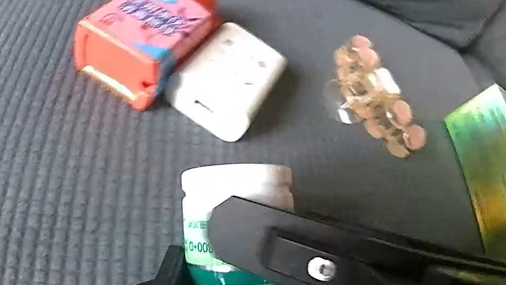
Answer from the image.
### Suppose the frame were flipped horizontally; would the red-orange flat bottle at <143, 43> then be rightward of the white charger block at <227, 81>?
yes

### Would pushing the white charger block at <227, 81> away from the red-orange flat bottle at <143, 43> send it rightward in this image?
yes

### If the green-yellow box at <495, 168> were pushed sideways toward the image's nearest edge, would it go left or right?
right

